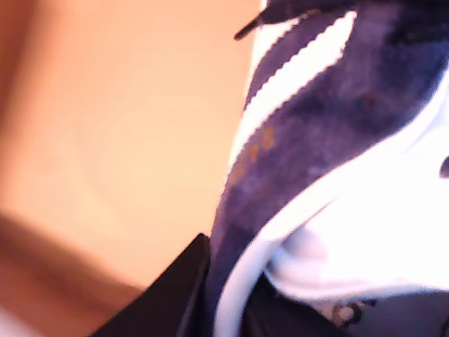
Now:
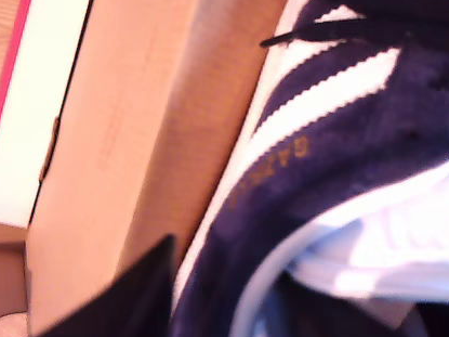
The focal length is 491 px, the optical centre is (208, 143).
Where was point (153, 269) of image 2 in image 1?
on the gripper
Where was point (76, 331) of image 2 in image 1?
on the gripper
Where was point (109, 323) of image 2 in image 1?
on the gripper
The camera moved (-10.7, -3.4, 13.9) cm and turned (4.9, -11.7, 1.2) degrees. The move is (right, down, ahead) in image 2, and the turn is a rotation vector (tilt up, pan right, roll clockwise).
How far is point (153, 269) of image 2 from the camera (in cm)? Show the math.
In image 1: it moves with the camera, so can't triangulate
Depth by eye ≈ 10.7 cm
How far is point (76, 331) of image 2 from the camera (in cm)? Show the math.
In image 1: it moves with the camera, so can't triangulate
Depth by eye ≈ 8.2 cm
